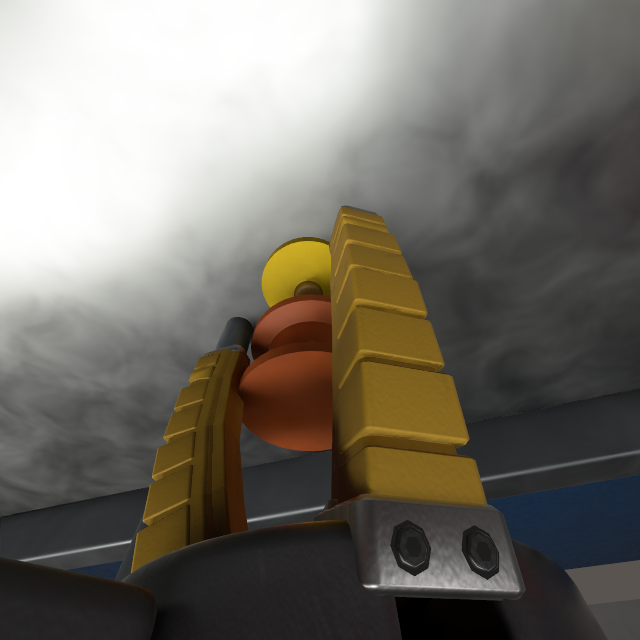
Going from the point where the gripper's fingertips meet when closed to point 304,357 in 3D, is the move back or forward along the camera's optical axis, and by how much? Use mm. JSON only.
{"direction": "back", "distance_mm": 27}

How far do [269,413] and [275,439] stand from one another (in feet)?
0.066

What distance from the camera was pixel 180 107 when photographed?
0.140 meters

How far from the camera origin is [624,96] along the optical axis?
0.143 metres

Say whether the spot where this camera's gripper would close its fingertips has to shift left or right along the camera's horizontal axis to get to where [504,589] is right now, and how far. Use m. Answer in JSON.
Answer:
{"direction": "right", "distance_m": 0.020}

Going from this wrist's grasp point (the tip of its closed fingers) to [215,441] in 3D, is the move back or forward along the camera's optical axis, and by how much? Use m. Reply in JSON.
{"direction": "back", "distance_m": 0.043}

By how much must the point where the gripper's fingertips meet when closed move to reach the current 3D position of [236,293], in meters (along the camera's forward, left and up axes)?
(0.055, 0.058, 0.026)

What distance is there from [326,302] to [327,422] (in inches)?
2.29

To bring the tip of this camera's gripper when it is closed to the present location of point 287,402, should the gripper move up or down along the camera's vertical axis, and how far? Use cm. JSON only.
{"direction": "down", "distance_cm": 2.8}

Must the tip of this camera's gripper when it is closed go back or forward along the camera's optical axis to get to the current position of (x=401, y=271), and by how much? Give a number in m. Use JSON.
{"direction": "back", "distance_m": 0.068}

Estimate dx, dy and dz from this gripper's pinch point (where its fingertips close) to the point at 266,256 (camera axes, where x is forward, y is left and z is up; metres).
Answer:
(0.042, 0.035, 0.048)

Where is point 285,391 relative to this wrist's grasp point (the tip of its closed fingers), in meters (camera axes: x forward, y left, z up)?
(-0.016, 0.016, -0.023)

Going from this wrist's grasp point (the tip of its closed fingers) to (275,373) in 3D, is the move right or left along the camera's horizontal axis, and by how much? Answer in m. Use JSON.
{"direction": "left", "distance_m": 0.019}

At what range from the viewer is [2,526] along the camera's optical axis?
1.102 ft

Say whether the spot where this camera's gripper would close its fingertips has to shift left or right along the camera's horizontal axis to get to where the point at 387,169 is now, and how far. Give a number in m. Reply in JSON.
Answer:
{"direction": "right", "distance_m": 0.036}

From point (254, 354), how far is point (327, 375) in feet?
0.192

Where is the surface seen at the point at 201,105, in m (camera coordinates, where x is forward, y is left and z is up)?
(0.140, 0.058, 0.104)

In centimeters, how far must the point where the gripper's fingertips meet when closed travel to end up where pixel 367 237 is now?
6.7

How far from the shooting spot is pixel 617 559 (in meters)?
2.941

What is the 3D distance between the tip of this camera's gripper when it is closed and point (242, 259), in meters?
0.080
